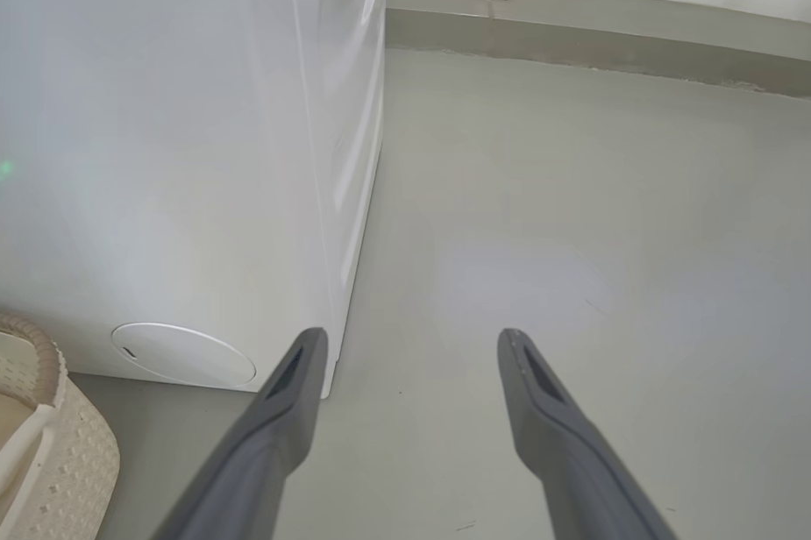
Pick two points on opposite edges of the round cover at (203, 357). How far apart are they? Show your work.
Real span ≈ 10.3 cm
Edge pixels: (114, 346), (253, 364)
Span in the image = √((253 − 114)² + (364 − 346)²) = 140 px
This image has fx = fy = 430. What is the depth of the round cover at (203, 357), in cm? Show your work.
Distance from the camera = focal length × real span / span in the image = 430 × 10.3 / 140 = 31.6 cm
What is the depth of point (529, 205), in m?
0.562
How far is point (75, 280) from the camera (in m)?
0.248
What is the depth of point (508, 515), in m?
0.324
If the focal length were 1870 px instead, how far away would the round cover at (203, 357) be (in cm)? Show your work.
Distance from the camera = focal length × real span / span in the image = 1870 × 10.3 / 140 = 137.6 cm
